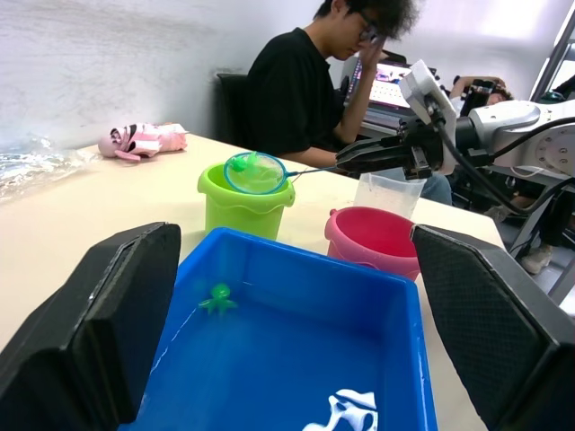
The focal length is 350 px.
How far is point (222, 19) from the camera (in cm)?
96.8
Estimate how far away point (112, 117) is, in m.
0.748
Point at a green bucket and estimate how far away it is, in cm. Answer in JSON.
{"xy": [254, 215], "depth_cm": 38.5}
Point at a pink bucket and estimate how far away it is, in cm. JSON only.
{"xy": [374, 228], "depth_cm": 37.0}
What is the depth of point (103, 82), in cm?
70.3
